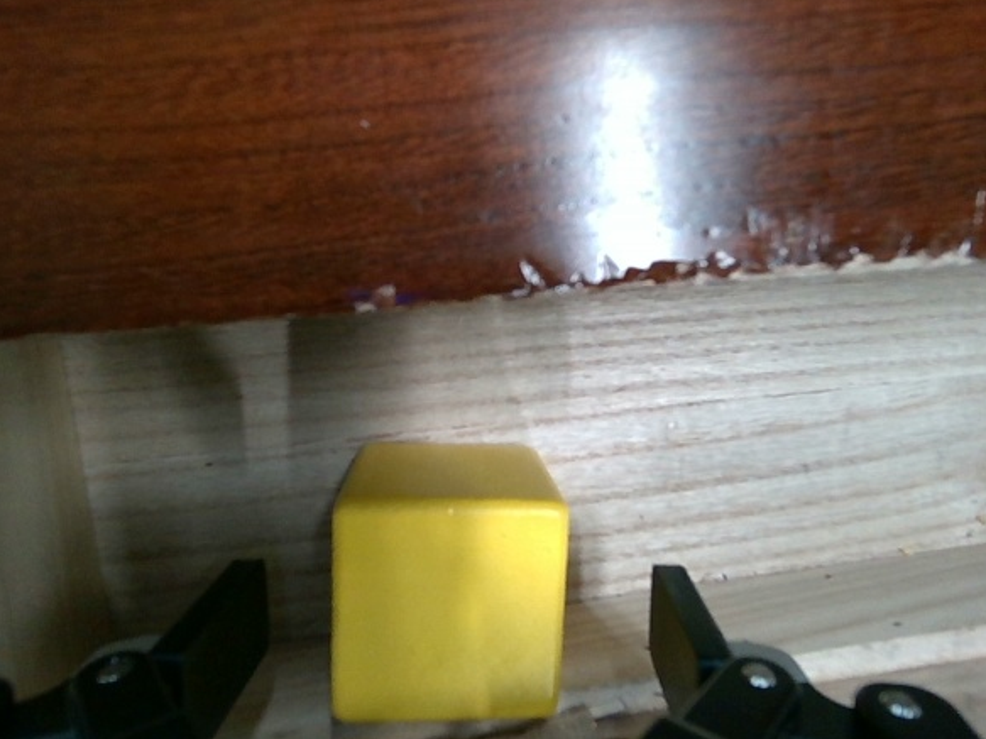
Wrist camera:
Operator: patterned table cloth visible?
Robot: No
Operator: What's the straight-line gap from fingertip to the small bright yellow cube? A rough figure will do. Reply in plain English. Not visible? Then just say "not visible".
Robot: The separation between the fingertips and the small bright yellow cube measures 3 cm.
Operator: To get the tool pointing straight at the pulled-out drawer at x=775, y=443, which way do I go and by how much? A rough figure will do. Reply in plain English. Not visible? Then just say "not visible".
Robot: The lateral and vertical move bringing the gripper in line with the pulled-out drawer at x=775, y=443 is 9 cm right and 3 cm up.
